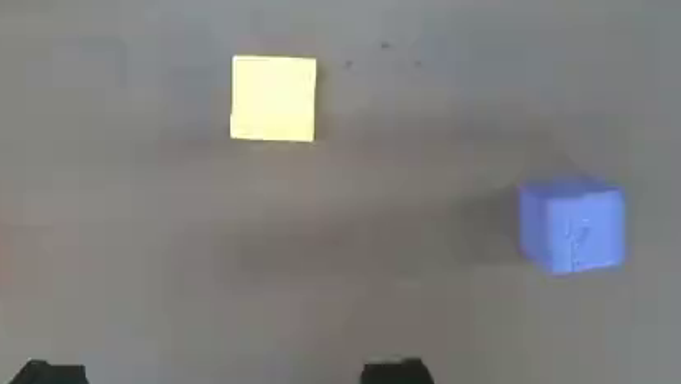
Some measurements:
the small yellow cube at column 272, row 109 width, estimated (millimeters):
60
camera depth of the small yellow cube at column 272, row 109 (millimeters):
466
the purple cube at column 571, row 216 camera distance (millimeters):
471
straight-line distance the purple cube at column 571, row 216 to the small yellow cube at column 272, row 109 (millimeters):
236
